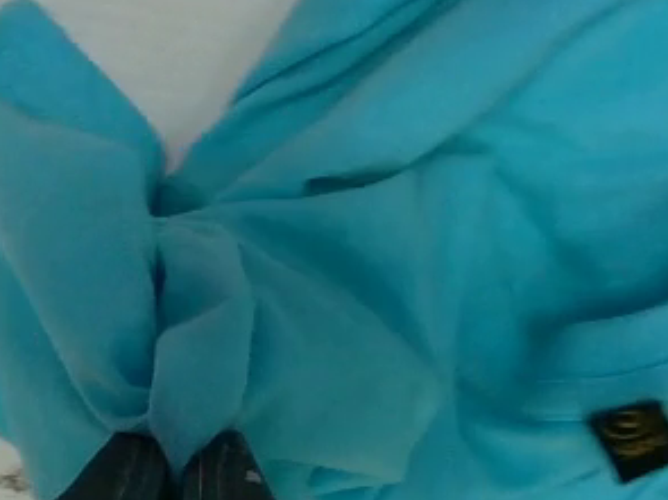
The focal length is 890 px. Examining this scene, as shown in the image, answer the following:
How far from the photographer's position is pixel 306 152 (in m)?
0.201

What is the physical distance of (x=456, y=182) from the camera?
0.726 feet

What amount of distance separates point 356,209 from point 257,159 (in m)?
0.026

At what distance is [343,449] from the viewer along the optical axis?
0.198m

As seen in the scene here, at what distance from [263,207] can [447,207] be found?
0.048 m

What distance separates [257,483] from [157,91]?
118 millimetres

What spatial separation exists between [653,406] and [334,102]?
116 mm

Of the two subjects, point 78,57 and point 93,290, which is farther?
point 78,57

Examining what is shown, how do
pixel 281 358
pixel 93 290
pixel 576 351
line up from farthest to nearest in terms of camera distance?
pixel 576 351, pixel 281 358, pixel 93 290

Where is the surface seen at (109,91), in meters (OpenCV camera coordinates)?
(-0.050, -0.035, 0.196)

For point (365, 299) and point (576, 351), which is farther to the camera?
point (576, 351)

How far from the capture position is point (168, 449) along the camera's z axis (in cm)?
12.7

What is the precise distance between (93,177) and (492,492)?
5.31 inches

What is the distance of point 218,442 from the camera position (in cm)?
12.8

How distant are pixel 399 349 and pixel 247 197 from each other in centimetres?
5.0

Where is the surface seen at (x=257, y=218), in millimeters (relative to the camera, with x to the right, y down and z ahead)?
(-17, -7, 199)

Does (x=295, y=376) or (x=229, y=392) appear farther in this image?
(x=295, y=376)

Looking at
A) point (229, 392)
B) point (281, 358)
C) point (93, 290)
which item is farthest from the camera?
point (281, 358)

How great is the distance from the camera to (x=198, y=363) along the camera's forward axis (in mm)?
145

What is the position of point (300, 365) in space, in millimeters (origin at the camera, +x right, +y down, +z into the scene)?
(-8, 25, 192)

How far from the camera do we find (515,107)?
22.0cm

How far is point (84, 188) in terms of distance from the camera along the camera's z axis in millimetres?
182

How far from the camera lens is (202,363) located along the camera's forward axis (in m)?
0.145
